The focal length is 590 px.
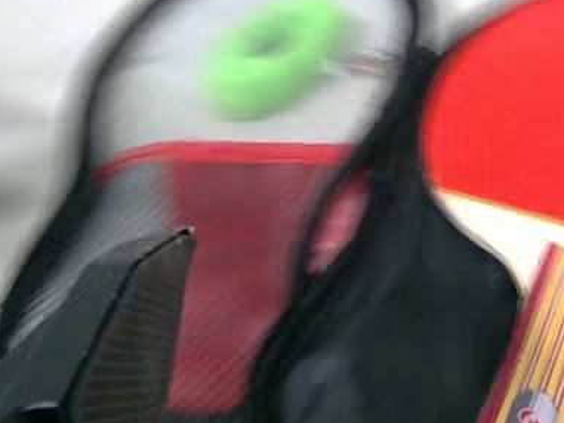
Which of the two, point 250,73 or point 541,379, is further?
point 250,73

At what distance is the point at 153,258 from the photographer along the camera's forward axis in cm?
8.5

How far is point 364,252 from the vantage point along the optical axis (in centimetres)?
20.3

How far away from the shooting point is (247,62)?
25.9cm

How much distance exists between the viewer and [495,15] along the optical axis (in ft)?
0.811

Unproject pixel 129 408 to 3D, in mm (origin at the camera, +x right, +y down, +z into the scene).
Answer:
(-19, 25, 75)

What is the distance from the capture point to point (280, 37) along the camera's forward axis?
0.261 meters

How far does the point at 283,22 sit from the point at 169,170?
0.086m

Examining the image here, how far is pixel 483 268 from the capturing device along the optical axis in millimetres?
196

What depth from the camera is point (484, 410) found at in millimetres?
164

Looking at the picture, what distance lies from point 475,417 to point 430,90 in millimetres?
128

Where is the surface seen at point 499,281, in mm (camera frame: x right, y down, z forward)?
(73, 24, 192)

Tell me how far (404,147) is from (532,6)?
0.094m

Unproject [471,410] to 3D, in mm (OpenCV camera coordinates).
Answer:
(55, 58, 169)

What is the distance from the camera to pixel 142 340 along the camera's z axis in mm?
80

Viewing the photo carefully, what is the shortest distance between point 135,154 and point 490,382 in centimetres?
16.7

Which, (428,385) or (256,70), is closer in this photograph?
(428,385)

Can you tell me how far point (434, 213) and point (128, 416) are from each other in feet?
0.519

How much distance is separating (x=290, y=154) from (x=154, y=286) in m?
0.152

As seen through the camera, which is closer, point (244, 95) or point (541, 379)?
point (541, 379)

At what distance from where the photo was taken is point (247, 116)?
26.2 cm
